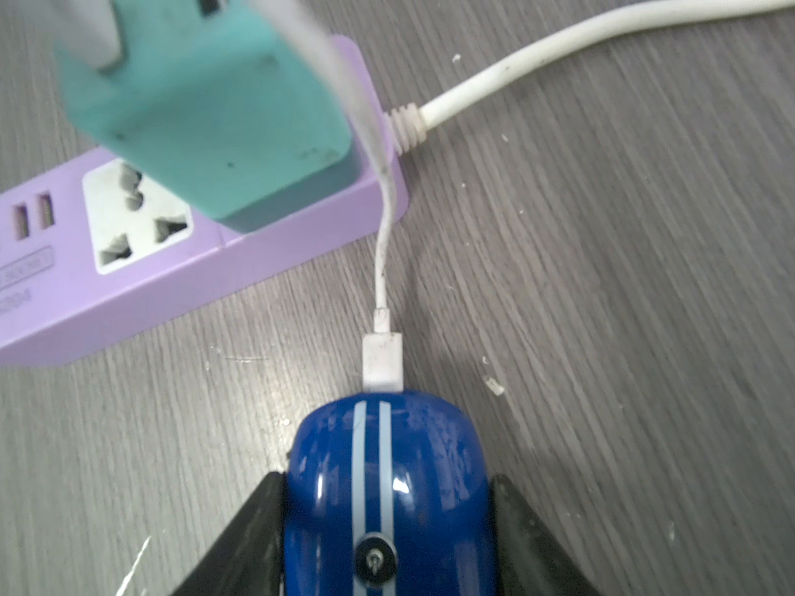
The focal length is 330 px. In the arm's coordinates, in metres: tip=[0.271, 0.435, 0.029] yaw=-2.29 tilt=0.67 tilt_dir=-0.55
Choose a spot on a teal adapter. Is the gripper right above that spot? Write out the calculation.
Teal adapter: pixel (211, 106)
Where the gripper would land: (404, 490)
Error right in the image ≈ -0.027 m
Error up in the image ≈ 0.073 m
Image right, in the arm's axes = (cos(yaw), sin(yaw)) = (cos(-2.29), sin(-2.29)) = (-0.659, -0.752)
Image up, in the arm's axes = (-sin(yaw), cos(yaw)) = (0.752, -0.659)
Move = error right × image right + error up × image up = -0.027 × (-0.659, -0.752) + 0.073 × (0.752, -0.659) = (0.073, -0.028) m
New position = tip + move = (0.271, 0.435) + (0.073, -0.028) = (0.344, 0.407) m
Distance to move = √(0.073² + (-0.028)²) = 0.078 m
Lined up (within 0.02 m)? 0.078 ≥ 0.02, so no
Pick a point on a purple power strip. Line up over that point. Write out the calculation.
Purple power strip: pixel (33, 309)
Where the gripper would land: (404, 490)
Error right in the image ≈ -0.111 m
Error up in the image ≈ 0.048 m
Image right, in the arm's axes = (cos(yaw), sin(yaw)) = (cos(-2.29), sin(-2.29)) = (-0.659, -0.752)
Image up, in the arm's axes = (-sin(yaw), cos(yaw)) = (0.752, -0.659)
Move = error right × image right + error up × image up = -0.111 × (-0.659, -0.752) + 0.048 × (0.752, -0.659) = (0.109, 0.052) m
New position = tip + move = (0.271, 0.435) + (0.109, 0.052) = (0.380, 0.487) m
Distance to move = √(0.109² + 0.052²) = 0.121 m
Already lined up (within 0.02 m)? 0.121 ≥ 0.02, so no
